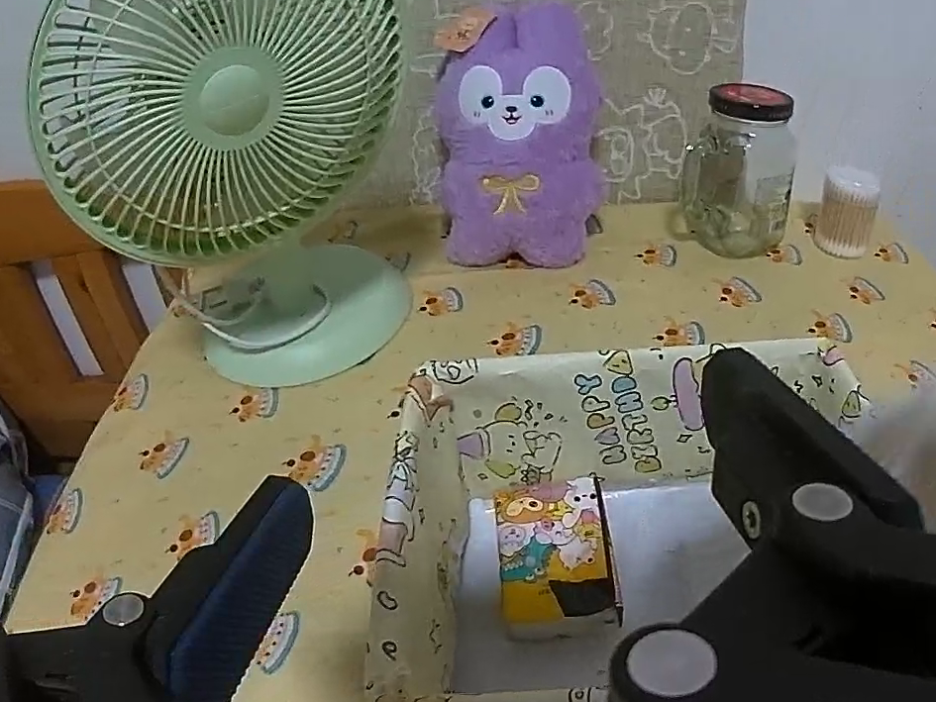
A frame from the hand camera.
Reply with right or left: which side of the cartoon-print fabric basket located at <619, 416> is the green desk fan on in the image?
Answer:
Left.
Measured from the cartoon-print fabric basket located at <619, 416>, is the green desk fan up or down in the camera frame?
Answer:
Up.
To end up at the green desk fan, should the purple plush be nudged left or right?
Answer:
Left.
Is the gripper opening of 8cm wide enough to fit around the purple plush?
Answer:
Nope.
